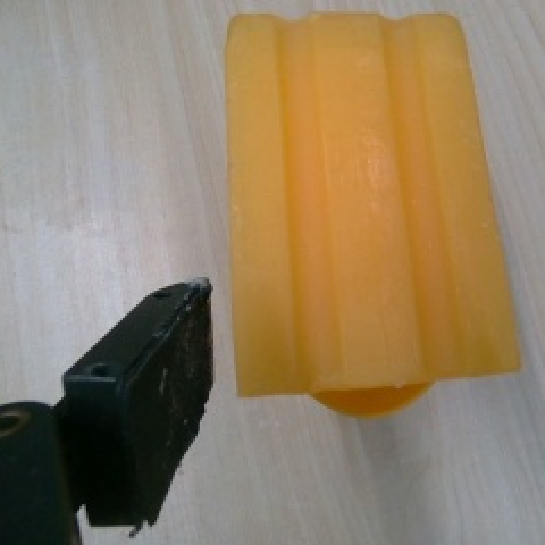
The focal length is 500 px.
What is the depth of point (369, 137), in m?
0.134
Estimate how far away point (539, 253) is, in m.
0.223
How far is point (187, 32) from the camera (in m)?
0.237
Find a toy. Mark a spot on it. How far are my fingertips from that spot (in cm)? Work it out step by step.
Where the fingertips would meet: at (376, 301), depth ≈ 11.2 cm
Toy: at (366, 205), depth ≈ 12.9 cm
Ahead = object depth - fingertip depth = 12.9 - 11.2 = 1.7 cm
Right of the fingertips ≈ -0.1 cm
Down from the fingertips ≈ -2.4 cm
Straight-line distance = sqrt(ahead^2 + right^2 + down^2) = sqrt(1.7^2 + (-0.1)^2 + (-2.4)^2) = 2.9 cm
